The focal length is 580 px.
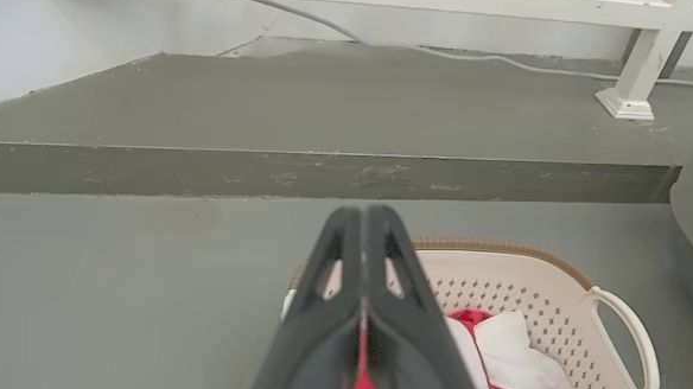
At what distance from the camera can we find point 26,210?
0.690 m

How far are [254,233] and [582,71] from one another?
665 millimetres

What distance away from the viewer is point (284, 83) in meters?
0.859

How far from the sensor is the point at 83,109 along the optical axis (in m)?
0.738

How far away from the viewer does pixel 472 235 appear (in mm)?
761

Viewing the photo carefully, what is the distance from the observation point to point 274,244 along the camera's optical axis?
0.706 m

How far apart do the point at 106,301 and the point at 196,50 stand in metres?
0.474

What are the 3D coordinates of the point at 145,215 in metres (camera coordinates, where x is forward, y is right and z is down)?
(0.714, -0.250, 0.025)

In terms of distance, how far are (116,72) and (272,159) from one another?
0.930 ft

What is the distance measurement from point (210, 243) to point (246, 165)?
10.9 cm

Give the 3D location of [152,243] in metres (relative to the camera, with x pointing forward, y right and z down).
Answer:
(0.680, -0.230, 0.057)

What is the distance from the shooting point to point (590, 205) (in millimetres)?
843

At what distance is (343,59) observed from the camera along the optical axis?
93.5cm

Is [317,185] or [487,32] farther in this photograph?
[487,32]

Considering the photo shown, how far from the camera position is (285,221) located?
73.7 centimetres

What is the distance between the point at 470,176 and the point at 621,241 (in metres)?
0.227

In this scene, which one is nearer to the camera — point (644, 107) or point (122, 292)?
point (122, 292)

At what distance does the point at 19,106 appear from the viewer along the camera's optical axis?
0.725m

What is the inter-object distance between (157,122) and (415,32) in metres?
0.527

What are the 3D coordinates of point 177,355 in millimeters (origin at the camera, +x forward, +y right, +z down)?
(575, -169, 161)

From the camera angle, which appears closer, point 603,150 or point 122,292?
point 122,292

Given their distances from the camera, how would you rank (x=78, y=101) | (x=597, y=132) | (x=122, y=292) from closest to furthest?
(x=122, y=292) < (x=78, y=101) < (x=597, y=132)

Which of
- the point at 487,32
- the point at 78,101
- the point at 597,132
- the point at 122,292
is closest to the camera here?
the point at 122,292
